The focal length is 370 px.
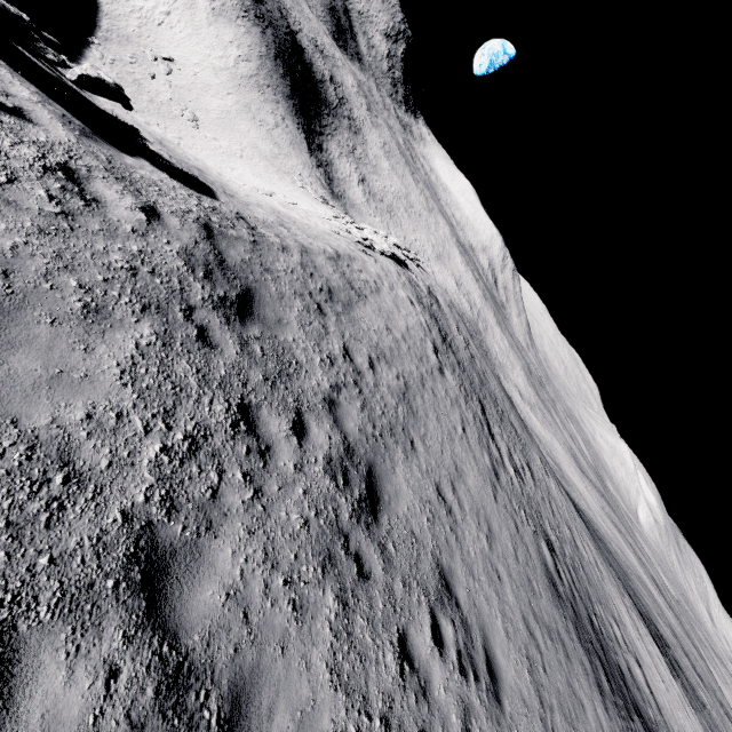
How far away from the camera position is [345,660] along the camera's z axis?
14.5 ft

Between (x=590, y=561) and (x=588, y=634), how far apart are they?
9728 mm

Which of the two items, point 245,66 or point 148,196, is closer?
point 148,196

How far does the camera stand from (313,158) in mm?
65438

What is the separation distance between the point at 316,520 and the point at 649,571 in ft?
287

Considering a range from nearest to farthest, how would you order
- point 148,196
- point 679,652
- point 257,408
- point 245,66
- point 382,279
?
point 257,408 → point 148,196 → point 382,279 → point 679,652 → point 245,66

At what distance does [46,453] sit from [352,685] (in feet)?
13.6

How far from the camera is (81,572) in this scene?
2877mm

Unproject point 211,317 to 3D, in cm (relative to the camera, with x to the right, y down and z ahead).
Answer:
(-237, -74, 561)

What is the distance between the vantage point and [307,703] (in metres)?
3.78

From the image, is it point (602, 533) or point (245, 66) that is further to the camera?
point (245, 66)

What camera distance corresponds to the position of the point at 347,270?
42.9 ft

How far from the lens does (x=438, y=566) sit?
23.9 feet

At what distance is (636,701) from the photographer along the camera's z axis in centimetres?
1409

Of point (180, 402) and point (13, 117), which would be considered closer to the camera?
point (180, 402)

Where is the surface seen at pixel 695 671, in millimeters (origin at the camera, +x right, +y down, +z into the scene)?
(38176, 35397, 42344)

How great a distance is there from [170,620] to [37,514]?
141cm

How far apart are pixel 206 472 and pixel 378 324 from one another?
28.4 feet

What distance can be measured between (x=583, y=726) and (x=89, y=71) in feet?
57.6

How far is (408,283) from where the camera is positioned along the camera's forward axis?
838 inches

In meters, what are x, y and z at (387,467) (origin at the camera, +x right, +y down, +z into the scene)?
(0.44, 2.11, 7.63)

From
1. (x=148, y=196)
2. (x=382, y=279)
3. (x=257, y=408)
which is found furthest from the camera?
(x=382, y=279)

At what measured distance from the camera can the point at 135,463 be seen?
142 inches
